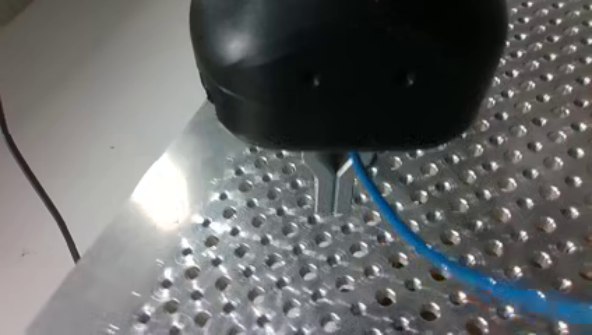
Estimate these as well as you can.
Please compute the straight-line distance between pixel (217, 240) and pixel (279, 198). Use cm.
Approx. 4.3 centimeters
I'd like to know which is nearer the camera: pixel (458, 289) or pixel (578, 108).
Pixel (458, 289)
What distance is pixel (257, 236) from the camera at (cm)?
Approx. 23.5 centimeters
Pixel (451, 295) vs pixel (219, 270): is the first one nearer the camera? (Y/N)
Y
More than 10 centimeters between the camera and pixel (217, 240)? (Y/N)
Y
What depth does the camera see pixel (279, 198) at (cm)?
Approx. 24.9 centimeters
